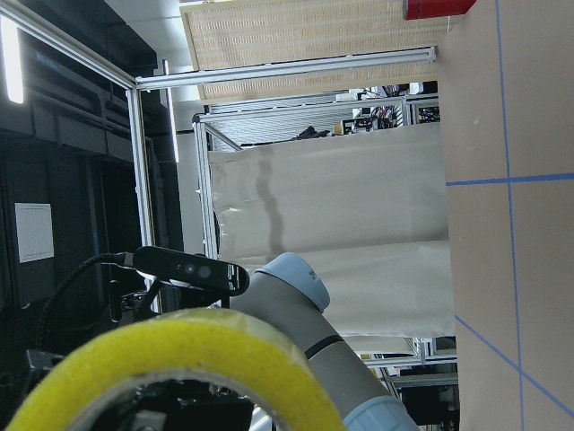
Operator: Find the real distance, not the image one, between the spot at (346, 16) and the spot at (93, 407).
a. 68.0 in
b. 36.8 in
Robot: a
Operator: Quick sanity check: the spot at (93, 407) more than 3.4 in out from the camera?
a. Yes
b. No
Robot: a
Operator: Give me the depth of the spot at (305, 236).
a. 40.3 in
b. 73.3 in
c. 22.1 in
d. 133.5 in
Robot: b
